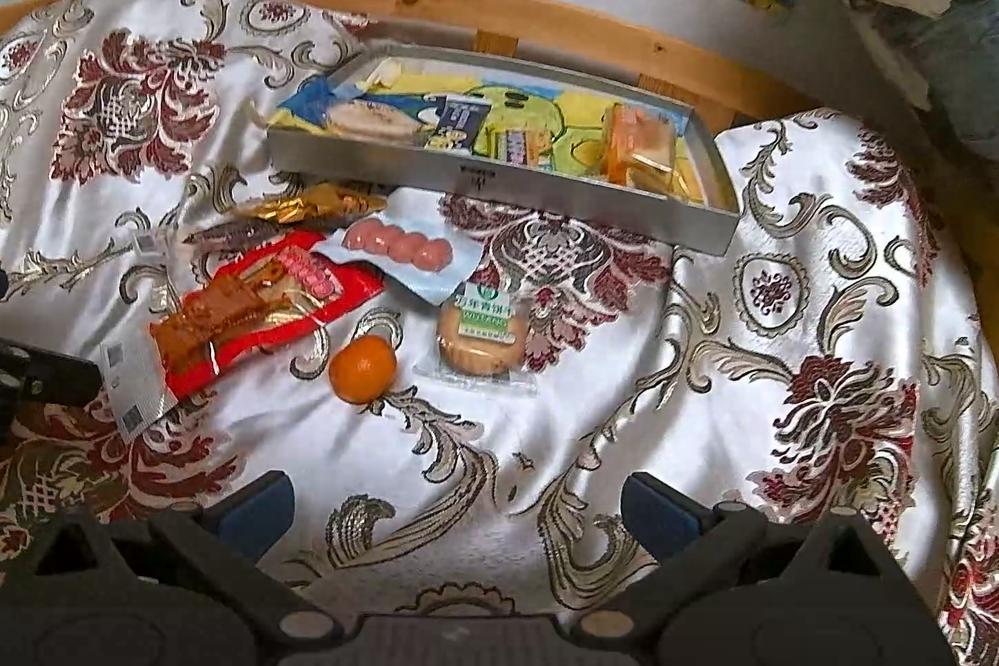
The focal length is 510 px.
straight-line distance the orange at (362, 373) to the metal tray at (695, 226): 23.8 centimeters
the metal tray or the orange at (362, 373) farther away: the metal tray
the orange at (362, 373) grip opening: 3.8 centimeters
